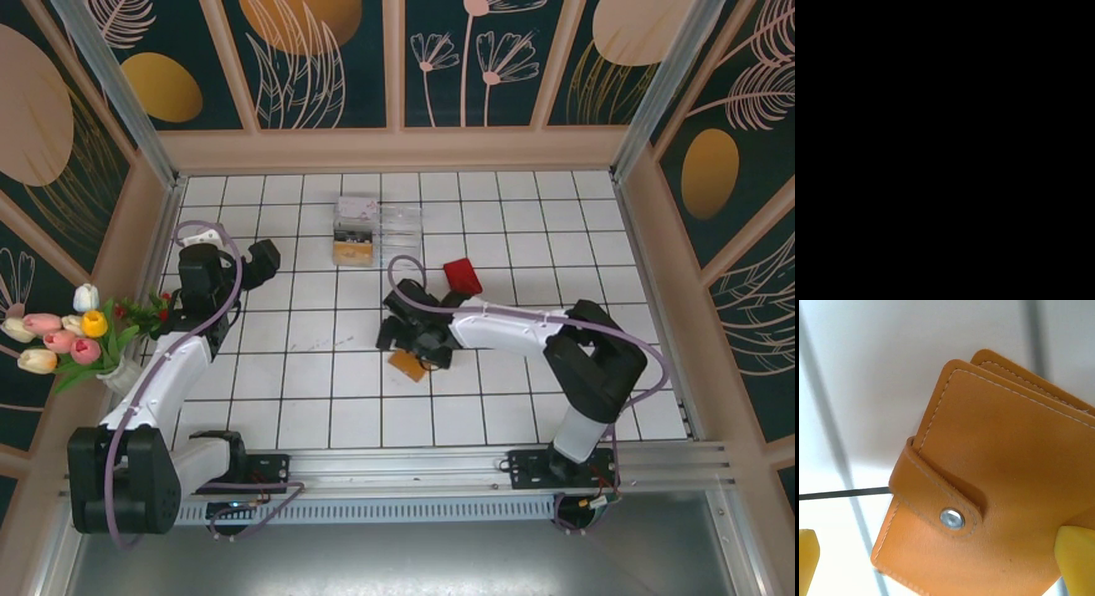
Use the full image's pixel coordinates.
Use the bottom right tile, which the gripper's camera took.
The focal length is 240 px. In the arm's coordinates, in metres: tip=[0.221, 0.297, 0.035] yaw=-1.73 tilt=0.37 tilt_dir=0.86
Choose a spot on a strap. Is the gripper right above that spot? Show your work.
Strap: at (937, 485)
Going straight down, the gripper lands at: (938, 534)
Gap right in the picture ≈ 0.001 m
Gap up in the picture ≈ 0.024 m
Picture right, in the arm's axes = (cos(yaw), sin(yaw)) = (cos(-1.73), sin(-1.73)) = (-0.159, -0.987)
Picture up, in the arm's axes = (-sin(yaw), cos(yaw)) = (0.987, -0.159)
Move = gap right · picture right + gap up · picture up = 0.001 · (-0.159, -0.987) + 0.024 · (0.987, -0.159) = (0.024, -0.005) m
Goal = tip + move = (0.221, 0.297) + (0.024, -0.005) = (0.245, 0.292) m
Distance to move = √(0.024² + (-0.005)²) = 0.025 m
Lined up (within 0.02 m)? 0.025 ≥ 0.02, so no
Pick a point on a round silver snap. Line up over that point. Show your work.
Round silver snap: at (951, 518)
Going straight down, the gripper lands at: (938, 534)
Gap right in the picture ≈ 0.005 m
Gap up in the picture ≈ 0.010 m
Picture right, in the arm's axes = (cos(yaw), sin(yaw)) = (cos(-1.73), sin(-1.73)) = (-0.159, -0.987)
Picture up, in the arm's axes = (-sin(yaw), cos(yaw)) = (0.987, -0.159)
Move = gap right · picture right + gap up · picture up = 0.005 · (-0.159, -0.987) + 0.010 · (0.987, -0.159) = (0.009, -0.007) m
Goal = tip + move = (0.221, 0.297) + (0.009, -0.007) = (0.230, 0.290) m
Distance to move = √(0.009² + (-0.007)²) = 0.011 m
Lined up before moving (within 0.02 m)? 0.011 < 0.02, so yes
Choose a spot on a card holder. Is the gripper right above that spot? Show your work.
Card holder: at (1005, 485)
Going straight down, the gripper lands at: (938, 534)
Gap right in the picture ≈ 0.024 m
Gap up in the picture ≈ 0.023 m
Picture right, in the arm's axes = (cos(yaw), sin(yaw)) = (cos(-1.73), sin(-1.73)) = (-0.159, -0.987)
Picture up, in the arm's axes = (-sin(yaw), cos(yaw)) = (0.987, -0.159)
Move = gap right · picture right + gap up · picture up = 0.024 · (-0.159, -0.987) + 0.023 · (0.987, -0.159) = (0.019, -0.027) m
Goal = tip + move = (0.221, 0.297) + (0.019, -0.027) = (0.240, 0.270) m
Distance to move = √(0.019² + (-0.027)²) = 0.033 m
Lined up (within 0.02 m)? 0.033 ≥ 0.02, so no
